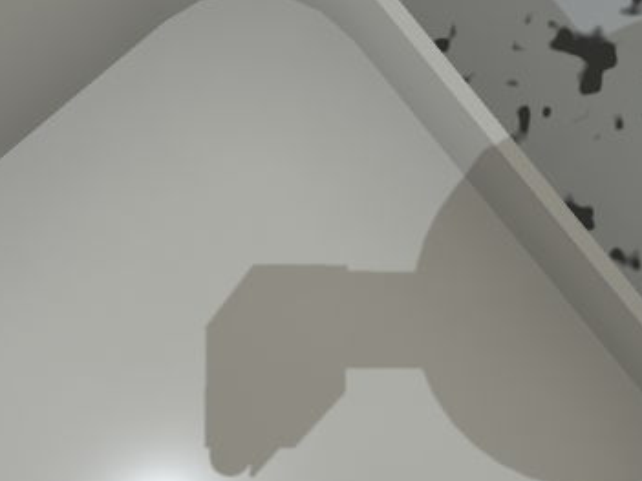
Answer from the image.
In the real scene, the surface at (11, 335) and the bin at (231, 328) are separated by fifty-two millimetres, point to point.
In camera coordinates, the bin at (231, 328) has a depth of one hundred sixty-nine millimetres.
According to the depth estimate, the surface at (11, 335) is one hundred seventy-five millimetres from the camera.
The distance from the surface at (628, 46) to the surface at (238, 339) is one hundred seventeen millimetres.
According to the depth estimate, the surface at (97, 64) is one hundred sixty-nine millimetres from the camera.
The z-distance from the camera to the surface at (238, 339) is one hundred sixty-nine millimetres.
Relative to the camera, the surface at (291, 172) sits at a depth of one hundred sixty-eight millimetres.
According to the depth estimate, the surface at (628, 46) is one hundred sixty-one millimetres from the camera.
